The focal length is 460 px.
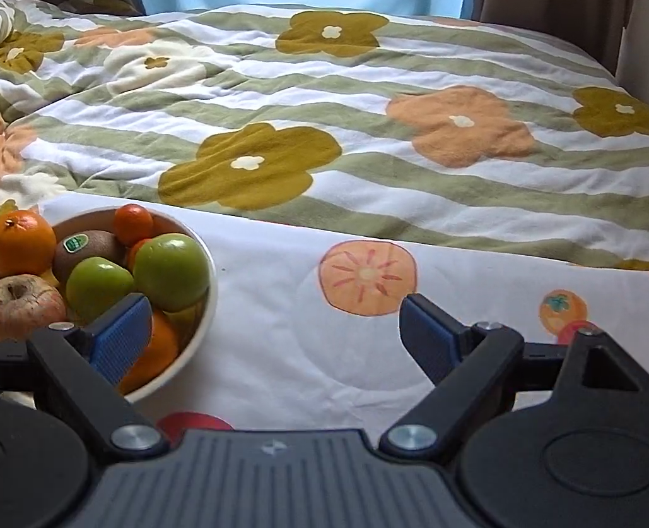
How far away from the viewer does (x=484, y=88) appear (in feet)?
2.95

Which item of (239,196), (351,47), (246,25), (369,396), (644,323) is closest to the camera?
(369,396)

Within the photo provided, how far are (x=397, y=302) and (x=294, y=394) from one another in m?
0.11

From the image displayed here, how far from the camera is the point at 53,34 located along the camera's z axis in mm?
1039

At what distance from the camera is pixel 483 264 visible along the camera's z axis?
1.262 ft

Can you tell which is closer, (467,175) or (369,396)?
(369,396)

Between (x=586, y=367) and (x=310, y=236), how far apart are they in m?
0.34

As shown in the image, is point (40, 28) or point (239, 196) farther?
point (40, 28)

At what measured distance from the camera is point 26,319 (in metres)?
0.26

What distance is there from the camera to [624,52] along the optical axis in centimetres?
110.9

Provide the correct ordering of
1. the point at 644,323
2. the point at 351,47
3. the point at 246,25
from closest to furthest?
the point at 644,323, the point at 351,47, the point at 246,25

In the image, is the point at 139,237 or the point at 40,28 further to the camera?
the point at 40,28

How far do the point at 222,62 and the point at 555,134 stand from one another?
0.75 meters

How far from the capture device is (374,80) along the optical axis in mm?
918

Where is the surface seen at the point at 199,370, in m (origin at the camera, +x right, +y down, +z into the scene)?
(-0.086, 0.077, 0.320)

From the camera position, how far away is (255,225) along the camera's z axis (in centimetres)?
42.1

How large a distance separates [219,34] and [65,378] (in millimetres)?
1197

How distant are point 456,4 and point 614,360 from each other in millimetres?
1579

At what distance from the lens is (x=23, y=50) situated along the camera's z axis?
968 millimetres

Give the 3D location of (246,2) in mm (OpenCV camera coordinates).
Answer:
(-250, -875, 1399)

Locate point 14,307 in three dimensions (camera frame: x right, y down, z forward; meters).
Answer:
(-0.202, 0.036, 0.263)

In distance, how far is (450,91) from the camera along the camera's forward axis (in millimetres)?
896

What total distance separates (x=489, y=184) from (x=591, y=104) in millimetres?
414
